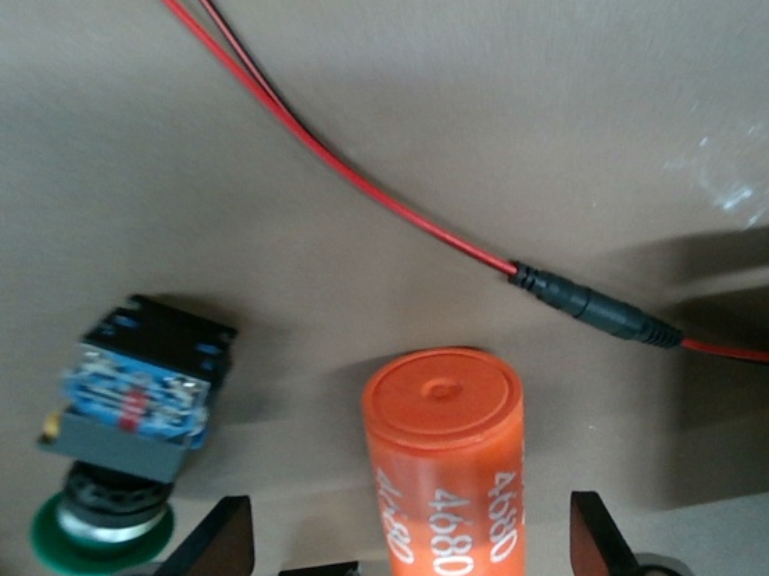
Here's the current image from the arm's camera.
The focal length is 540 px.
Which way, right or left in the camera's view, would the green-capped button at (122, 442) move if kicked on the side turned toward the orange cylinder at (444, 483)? Left
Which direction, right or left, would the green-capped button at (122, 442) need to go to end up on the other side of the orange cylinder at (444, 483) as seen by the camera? Right
